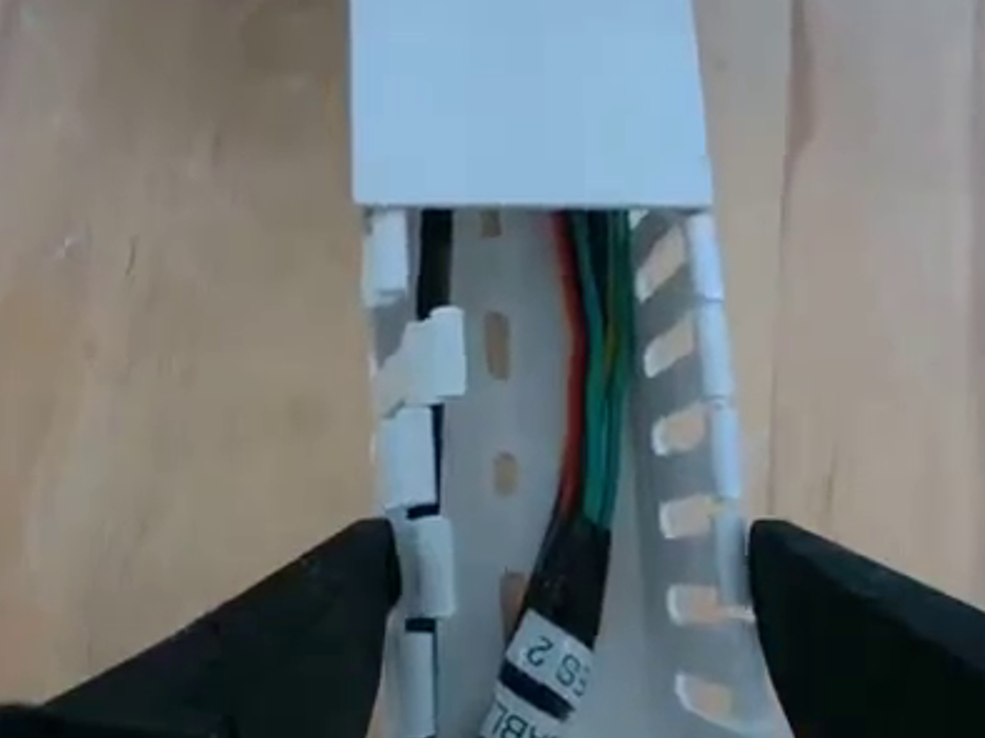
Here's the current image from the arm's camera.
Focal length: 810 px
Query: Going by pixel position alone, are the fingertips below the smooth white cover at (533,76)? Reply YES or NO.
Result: YES
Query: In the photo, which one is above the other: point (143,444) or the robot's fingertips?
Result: point (143,444)
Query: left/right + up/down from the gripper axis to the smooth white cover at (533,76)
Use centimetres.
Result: left 0.2; up 6.1
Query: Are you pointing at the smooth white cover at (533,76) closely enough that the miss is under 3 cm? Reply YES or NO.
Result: NO
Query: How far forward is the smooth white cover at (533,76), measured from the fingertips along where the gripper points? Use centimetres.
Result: 1.9
